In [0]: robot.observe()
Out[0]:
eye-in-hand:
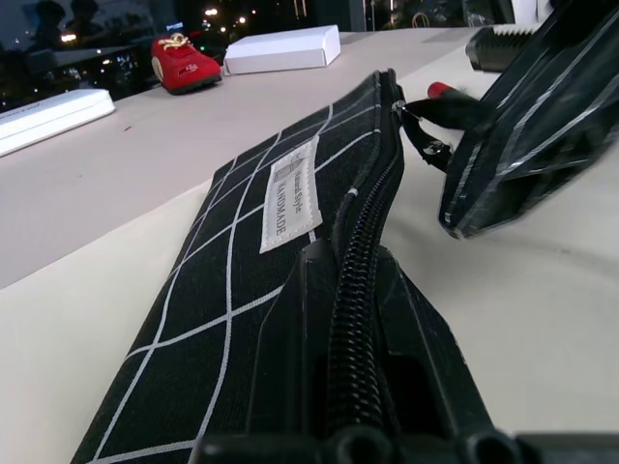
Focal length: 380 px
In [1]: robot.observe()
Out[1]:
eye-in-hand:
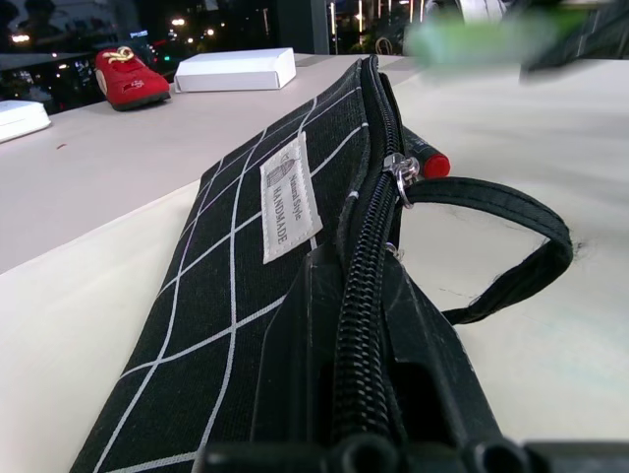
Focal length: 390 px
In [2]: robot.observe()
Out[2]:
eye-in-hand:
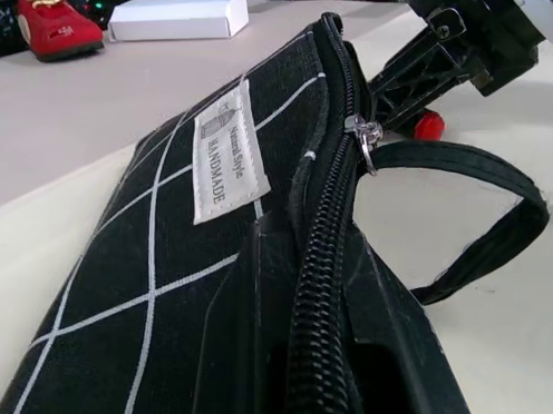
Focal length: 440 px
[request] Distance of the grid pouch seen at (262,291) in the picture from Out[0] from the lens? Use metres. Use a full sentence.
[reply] From the lens, the grid pouch seen at (262,291) in the picture from Out[0] is about 0.125 meters away.
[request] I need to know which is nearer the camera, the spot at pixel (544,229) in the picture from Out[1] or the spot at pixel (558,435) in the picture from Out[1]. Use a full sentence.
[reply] In the comparison between the spot at pixel (544,229) in the picture from Out[1] and the spot at pixel (558,435) in the picture from Out[1], the closer to the camera is the spot at pixel (544,229) in the picture from Out[1].
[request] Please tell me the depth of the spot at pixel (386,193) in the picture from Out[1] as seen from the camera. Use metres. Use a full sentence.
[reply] In camera coordinates, the spot at pixel (386,193) in the picture from Out[1] has a depth of 0.091 meters.
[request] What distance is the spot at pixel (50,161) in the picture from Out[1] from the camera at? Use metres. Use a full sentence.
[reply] The camera is separated from the spot at pixel (50,161) in the picture from Out[1] by 0.418 meters.
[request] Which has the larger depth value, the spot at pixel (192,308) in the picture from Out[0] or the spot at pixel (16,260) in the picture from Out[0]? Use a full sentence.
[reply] Measured from the camera, the farther of the spot at pixel (192,308) in the picture from Out[0] and the spot at pixel (16,260) in the picture from Out[0] is the spot at pixel (16,260) in the picture from Out[0].
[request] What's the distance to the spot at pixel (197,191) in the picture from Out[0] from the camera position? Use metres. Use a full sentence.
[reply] From the lens, the spot at pixel (197,191) in the picture from Out[0] is about 0.291 meters away.
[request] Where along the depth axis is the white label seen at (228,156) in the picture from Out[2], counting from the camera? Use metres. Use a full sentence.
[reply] The depth of the white label seen at (228,156) in the picture from Out[2] is 0.152 meters.
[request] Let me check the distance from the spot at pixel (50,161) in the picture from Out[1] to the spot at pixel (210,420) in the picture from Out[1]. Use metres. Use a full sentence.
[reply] Taking depth into account, the spot at pixel (50,161) in the picture from Out[1] and the spot at pixel (210,420) in the picture from Out[1] are 0.426 meters apart.
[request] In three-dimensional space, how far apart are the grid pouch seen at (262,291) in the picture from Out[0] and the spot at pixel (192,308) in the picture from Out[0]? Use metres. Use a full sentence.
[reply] In the real scene, the grid pouch seen at (262,291) in the picture from Out[0] and the spot at pixel (192,308) in the picture from Out[0] are separated by 0.036 meters, point to point.
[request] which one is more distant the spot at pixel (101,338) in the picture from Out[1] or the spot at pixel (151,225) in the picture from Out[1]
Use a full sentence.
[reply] Comparing how far the spot at pixel (101,338) in the picture from Out[1] and the spot at pixel (151,225) in the picture from Out[1] are from the camera, the farther is the spot at pixel (151,225) in the picture from Out[1].
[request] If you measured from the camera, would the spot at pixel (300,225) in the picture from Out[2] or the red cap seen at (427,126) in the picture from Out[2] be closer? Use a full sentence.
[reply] Between the spot at pixel (300,225) in the picture from Out[2] and the red cap seen at (427,126) in the picture from Out[2], the lens is nearest to the spot at pixel (300,225) in the picture from Out[2].
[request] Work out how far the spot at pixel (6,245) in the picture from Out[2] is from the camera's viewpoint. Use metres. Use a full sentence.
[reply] The spot at pixel (6,245) in the picture from Out[2] has a depth from the camera of 0.220 meters.
